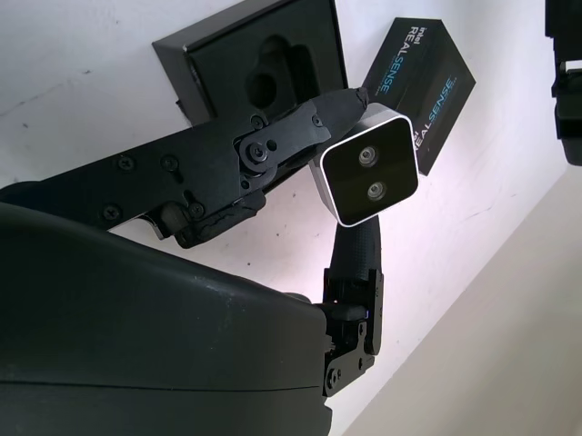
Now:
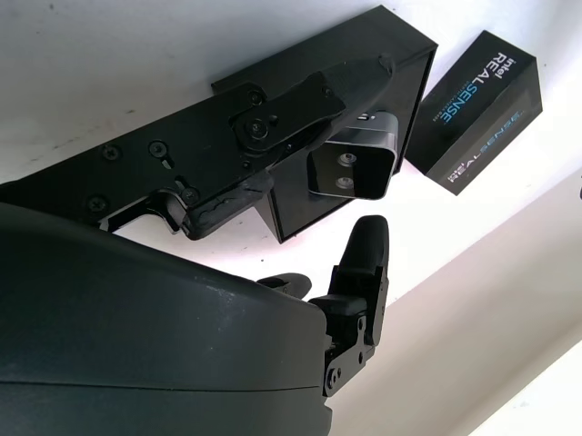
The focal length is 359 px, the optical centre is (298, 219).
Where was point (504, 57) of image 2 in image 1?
[416, 28]
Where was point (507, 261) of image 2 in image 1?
[529, 290]
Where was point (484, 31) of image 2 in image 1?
[396, 18]
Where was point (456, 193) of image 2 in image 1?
[426, 173]
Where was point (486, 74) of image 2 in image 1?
[407, 46]
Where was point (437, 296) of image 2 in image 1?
[468, 343]
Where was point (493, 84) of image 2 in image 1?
[414, 50]
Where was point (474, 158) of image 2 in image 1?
[426, 127]
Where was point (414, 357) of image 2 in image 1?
[463, 418]
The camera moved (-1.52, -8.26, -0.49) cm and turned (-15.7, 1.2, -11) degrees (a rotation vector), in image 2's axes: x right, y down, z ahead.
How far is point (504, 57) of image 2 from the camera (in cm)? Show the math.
In image 1: (416, 28)
Lens distortion: small
Without the rotation = (416, 28) rotated by (15.7, -1.2, 11) degrees = (483, -87)
Parallax in y = -87 - 57 = -144 px
Pixels from centre = -87 - 219 = -306 px
Depth = (focal length * move down - pixels from centre * move ahead) / parallax = (359 * (-8.26) - (-306) * (-0.49)) / (-144) = (-2965.34 - 149.94) / (-144) = -3115.28 / (-144) = 21.6 cm
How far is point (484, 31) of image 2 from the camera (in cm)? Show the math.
In image 1: (396, 18)
Lens distortion: small
Without the rotation = (396, 18) rotated by (15.7, -1.2, 11) degrees = (463, -107)
Parallax in y = -107 - 31 = -138 px
Pixels from centre = -107 - 219 = -326 px
Depth = (focal length * move down - pixels from centre * move ahead) / parallax = (359 * (-8.26) - (-326) * (-0.49)) / (-138) = (-2965.34 - 159.74) / (-138) = -3125.08 / (-138) = 22.6 cm
